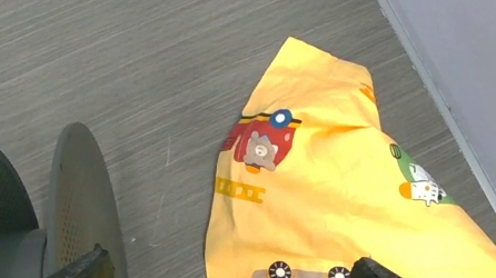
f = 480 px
Where should a text box go to avoid covering the yellow cloth at 327,200, right or left?
Options: left | right
Answer: left
Of left or right, which half of the picture contains the part of the yellow cloth at 327,200?
Options: left | right
Answer: right
